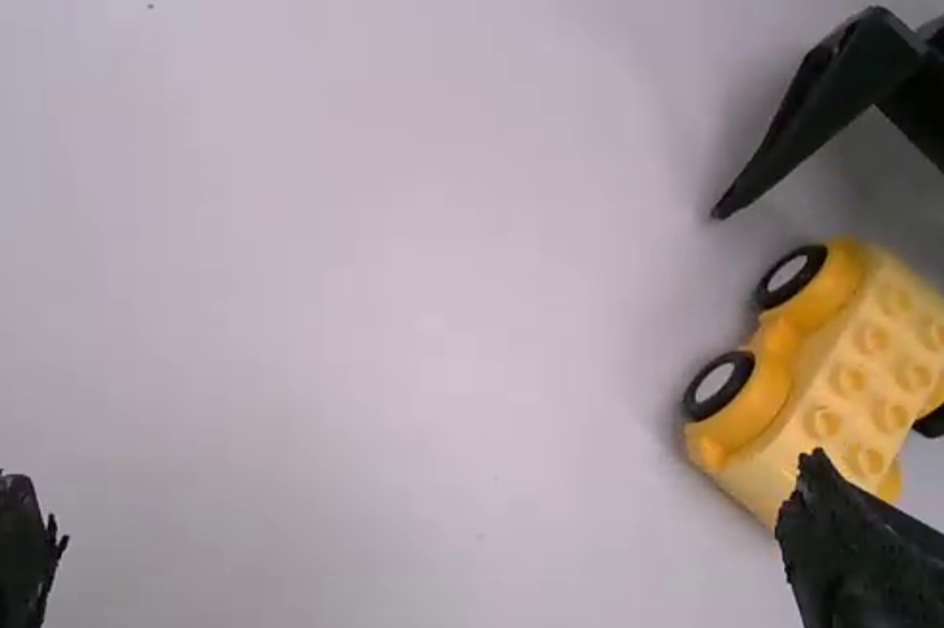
### How far in front of the tool tip does the car at [837, 381] sit along the gripper's pointing direction, ignoring sideways offset?
(A) 215 mm
(B) 108 mm
(C) 54 mm
(D) 427 mm
B

### Sideways, where's the car at [837, 381] compared to the fingertips?
(A) 127 mm left
(B) 127 mm right
B

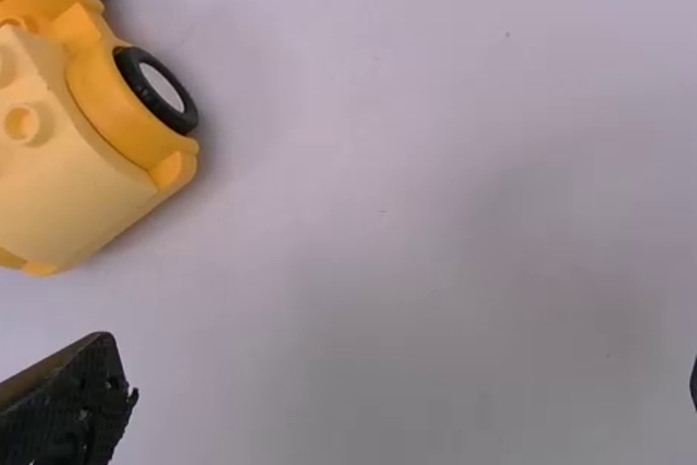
### How far in front of the tool tip does the orange-yellow vehicle at [120, 90] sit along the gripper's pointing direction, ignoring sideways offset?
(A) 27 mm
(B) 124 mm
(C) 266 mm
(D) 57 mm
D

### Sideways, where's the paler studded block at [39, 151] compared to the fingertips?
(A) 82 mm left
(B) 82 mm right
A

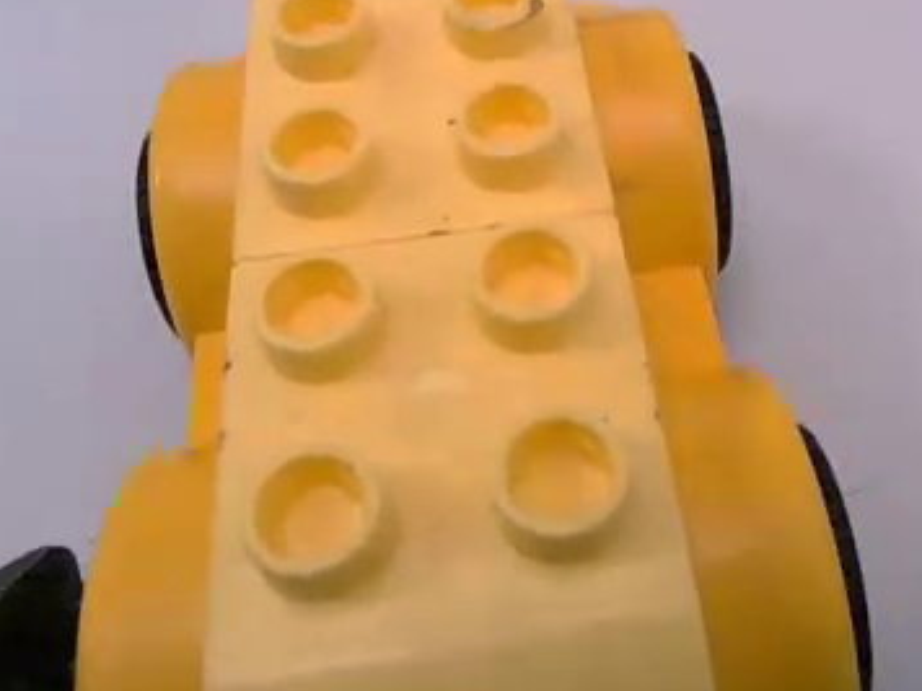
### Sideways, where's the car at [436, 350] compared to the fingertips (millimeters)? A rough figure will do.
11 mm left.

